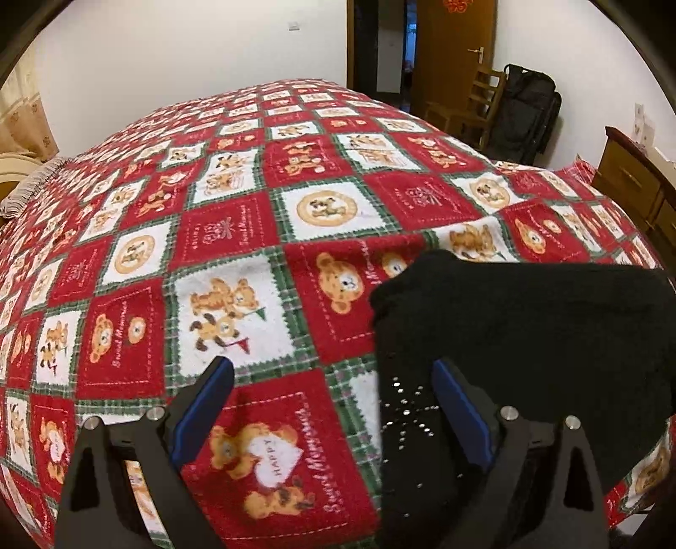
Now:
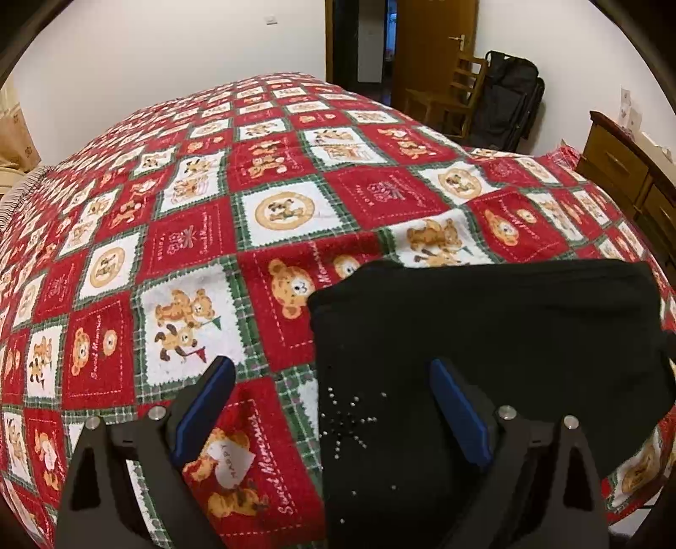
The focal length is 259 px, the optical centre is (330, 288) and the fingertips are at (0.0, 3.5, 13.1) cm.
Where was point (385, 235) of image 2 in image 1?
[430, 236]
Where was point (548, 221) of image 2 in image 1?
[571, 232]
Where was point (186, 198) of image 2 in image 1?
[220, 191]
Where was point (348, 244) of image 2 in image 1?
[395, 243]
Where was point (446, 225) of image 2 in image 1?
[483, 230]
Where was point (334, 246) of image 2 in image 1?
[382, 244]
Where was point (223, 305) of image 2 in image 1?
[268, 296]
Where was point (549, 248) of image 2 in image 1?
[573, 256]
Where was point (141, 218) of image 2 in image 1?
[172, 208]
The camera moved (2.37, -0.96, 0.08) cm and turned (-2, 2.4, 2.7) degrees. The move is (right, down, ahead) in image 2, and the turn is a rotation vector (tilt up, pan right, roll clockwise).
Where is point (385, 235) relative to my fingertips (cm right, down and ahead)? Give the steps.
In image 1: (430, 236)
Lens distortion: too large to triangulate
Depth by eye ≈ 17.6 cm
Right of the camera = (x − centre x) × depth ÷ focal length = (385 − 330) × 17.6 ÷ 259 = 3.7 cm
Down from the camera = (y − centre y) × depth ÷ focal length = (235 − 288) × 17.6 ÷ 259 = -3.6 cm
Offset = (right, down, depth) − fingertips = (3.7, -3.6, 17.6) − (0.0, 3.5, 13.1) = (3.7, -7.1, 4.5) cm
Between the fingers? no
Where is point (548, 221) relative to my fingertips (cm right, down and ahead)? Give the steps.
In image 1: (571, 232)
Lens distortion: too large to triangulate
Depth by eye ≈ 19.7 cm
Right of the camera ≈ 23.4 cm
Down from the camera ≈ -7.2 cm
Offset = (right, down, depth) − fingertips = (23.4, -7.2, 19.7) − (0.0, 3.5, 13.1) = (23.4, -10.7, 6.6) cm
Between the fingers? no
